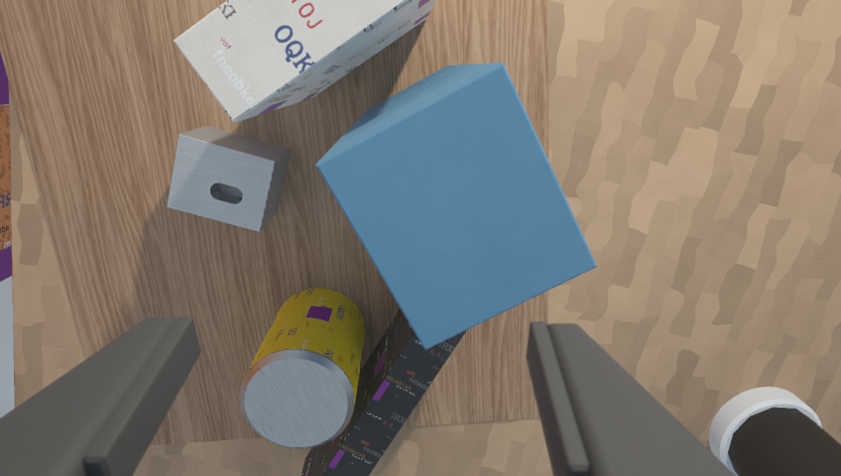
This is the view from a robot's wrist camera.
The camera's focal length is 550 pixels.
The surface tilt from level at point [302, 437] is 0°.
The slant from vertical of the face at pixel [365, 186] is 90°.
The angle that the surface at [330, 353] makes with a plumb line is 1°.
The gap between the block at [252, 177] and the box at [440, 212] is 6 cm.
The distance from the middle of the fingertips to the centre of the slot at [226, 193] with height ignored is 12 cm.
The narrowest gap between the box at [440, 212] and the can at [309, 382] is 10 cm.
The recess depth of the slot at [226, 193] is 2 cm.
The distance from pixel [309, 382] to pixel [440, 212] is 21 cm.
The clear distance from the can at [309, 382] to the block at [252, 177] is 7 cm.
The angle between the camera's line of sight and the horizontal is 73°.
